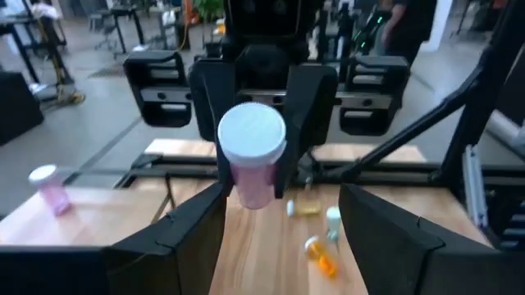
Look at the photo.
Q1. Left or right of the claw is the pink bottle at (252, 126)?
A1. left

